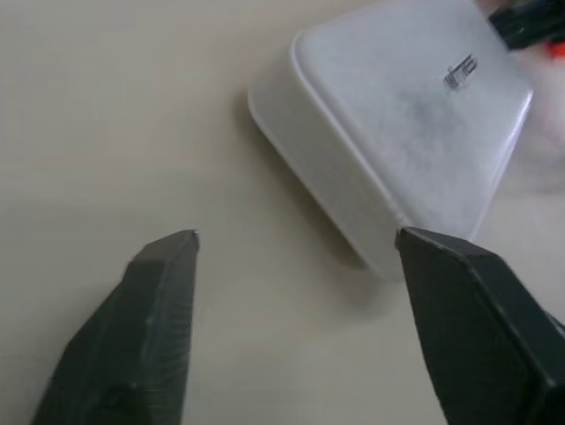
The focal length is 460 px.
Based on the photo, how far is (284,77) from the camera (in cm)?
13.5

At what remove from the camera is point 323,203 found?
14.5cm

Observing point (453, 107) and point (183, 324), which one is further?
point (453, 107)

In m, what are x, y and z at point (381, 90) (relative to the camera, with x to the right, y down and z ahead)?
(0.033, -0.040, 0.154)

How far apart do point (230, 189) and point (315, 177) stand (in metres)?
0.027

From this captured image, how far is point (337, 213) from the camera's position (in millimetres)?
144

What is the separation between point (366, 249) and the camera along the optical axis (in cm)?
14.3

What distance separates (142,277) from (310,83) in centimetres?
8.4

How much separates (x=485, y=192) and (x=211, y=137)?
0.320 feet

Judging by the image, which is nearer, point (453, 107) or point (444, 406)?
point (444, 406)

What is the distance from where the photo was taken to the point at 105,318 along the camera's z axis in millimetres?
65

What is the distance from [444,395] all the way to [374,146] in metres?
0.074

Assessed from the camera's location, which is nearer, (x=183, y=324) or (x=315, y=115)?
(x=183, y=324)

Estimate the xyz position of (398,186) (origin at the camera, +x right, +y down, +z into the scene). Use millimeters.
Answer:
(33, -7, 135)

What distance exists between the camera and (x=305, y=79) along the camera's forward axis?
13.4cm

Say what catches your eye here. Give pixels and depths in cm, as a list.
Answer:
- white box (399, 128): 15.0 cm

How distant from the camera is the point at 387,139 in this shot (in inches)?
5.57

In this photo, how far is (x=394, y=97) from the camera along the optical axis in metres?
0.157
